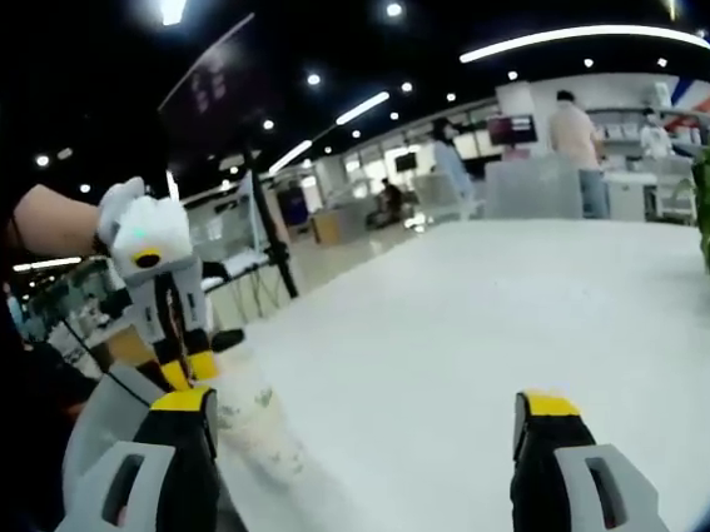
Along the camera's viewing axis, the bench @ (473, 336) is 37 cm out.
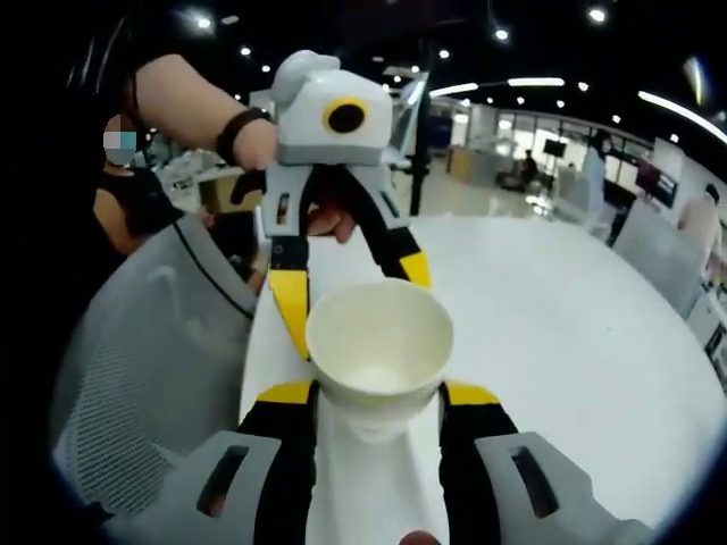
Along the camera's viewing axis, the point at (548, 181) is 381 cm out.
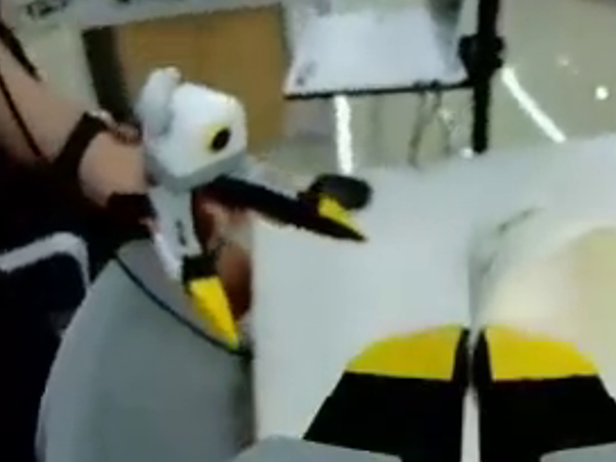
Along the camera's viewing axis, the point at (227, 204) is 40 cm out.
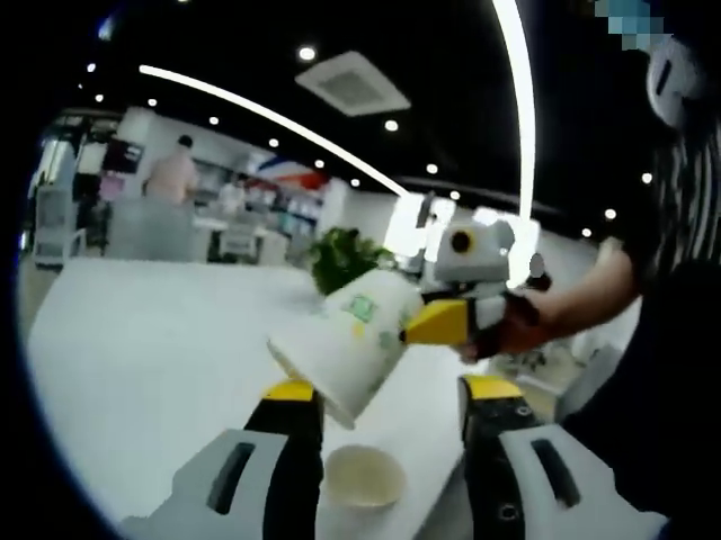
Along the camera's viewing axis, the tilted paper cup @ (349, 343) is 11 cm out.
